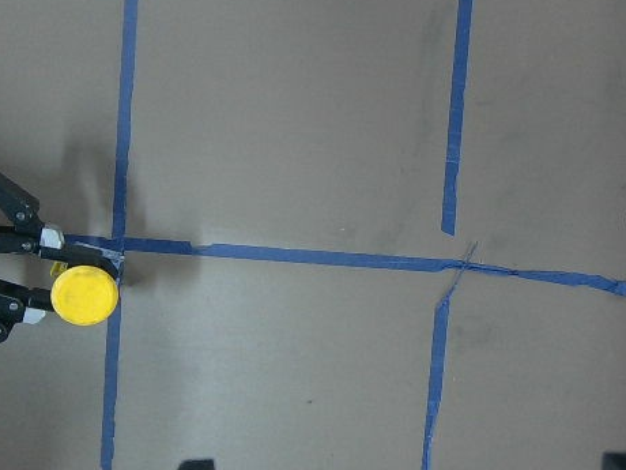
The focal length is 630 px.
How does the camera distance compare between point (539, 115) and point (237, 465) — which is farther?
point (237, 465)

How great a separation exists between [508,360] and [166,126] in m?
0.30

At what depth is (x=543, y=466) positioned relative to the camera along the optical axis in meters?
0.46

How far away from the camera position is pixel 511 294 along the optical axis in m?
0.46

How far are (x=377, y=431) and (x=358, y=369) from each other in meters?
0.05

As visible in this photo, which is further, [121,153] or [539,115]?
[121,153]

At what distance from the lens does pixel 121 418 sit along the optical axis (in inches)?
19.20

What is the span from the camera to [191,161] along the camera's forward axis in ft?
1.55

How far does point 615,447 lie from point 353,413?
19.7 centimetres

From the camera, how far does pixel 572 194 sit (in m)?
0.45

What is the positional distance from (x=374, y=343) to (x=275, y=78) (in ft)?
0.68

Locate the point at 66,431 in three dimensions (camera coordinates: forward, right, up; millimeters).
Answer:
(492, -187, -149)

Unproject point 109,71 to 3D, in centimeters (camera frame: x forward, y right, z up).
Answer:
(47.5, -14.8, 12.0)

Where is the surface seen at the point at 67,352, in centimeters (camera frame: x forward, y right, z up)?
(48.9, -18.5, -8.8)

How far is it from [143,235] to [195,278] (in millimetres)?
50

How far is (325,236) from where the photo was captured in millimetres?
466

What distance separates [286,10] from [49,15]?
17.4 centimetres

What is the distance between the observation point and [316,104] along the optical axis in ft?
1.52

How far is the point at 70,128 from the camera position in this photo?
48.0 centimetres

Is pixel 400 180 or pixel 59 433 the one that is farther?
pixel 59 433

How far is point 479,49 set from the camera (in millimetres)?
449
